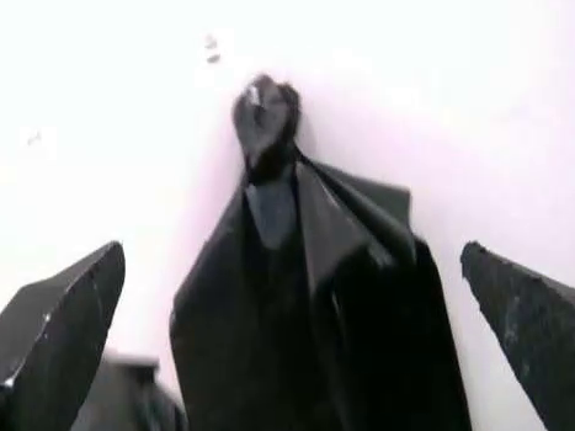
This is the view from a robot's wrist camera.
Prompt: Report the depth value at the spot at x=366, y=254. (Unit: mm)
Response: About 358 mm.

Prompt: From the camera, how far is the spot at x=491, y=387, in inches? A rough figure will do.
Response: Close to 17 in.

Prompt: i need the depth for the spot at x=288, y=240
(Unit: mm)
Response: 424 mm from the camera.

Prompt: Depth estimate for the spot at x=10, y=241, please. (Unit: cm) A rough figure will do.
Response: Around 55 cm.

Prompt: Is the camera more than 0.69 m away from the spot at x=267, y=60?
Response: nope

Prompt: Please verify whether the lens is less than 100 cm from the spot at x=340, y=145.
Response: yep

